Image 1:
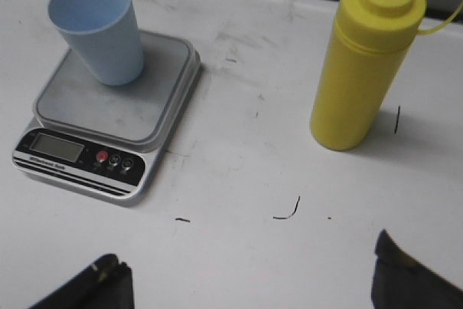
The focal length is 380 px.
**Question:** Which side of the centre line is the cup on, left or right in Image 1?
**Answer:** left

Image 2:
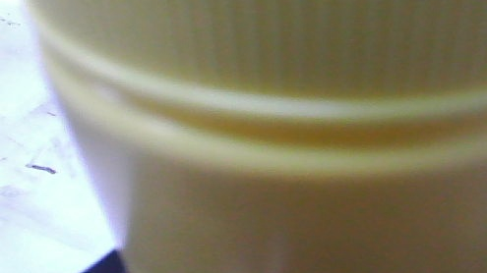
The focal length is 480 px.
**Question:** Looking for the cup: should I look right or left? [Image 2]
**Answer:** right

